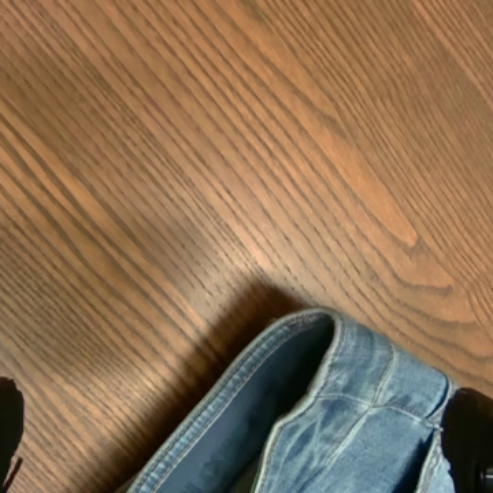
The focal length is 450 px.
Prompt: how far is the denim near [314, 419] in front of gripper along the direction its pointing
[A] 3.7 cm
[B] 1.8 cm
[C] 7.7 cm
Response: [C] 7.7 cm

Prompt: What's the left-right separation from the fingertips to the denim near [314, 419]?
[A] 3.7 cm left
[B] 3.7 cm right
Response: [B] 3.7 cm right

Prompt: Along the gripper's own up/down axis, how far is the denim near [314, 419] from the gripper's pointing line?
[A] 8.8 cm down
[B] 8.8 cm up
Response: [A] 8.8 cm down

